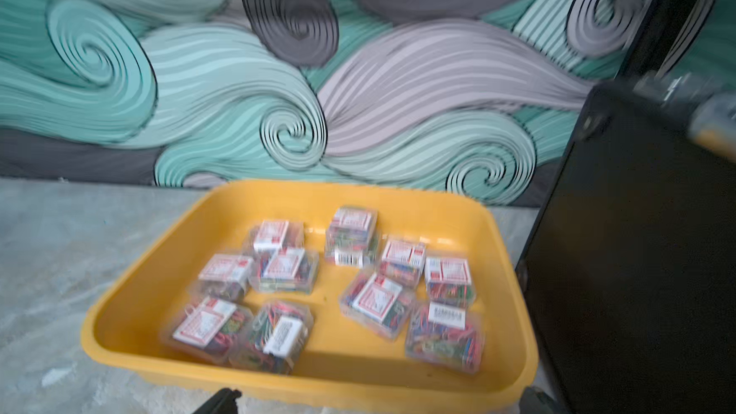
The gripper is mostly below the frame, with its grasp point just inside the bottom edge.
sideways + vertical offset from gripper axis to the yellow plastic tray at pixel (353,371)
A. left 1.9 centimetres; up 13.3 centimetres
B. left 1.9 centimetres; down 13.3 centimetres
B.
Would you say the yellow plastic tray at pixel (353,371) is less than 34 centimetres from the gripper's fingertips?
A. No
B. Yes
B.
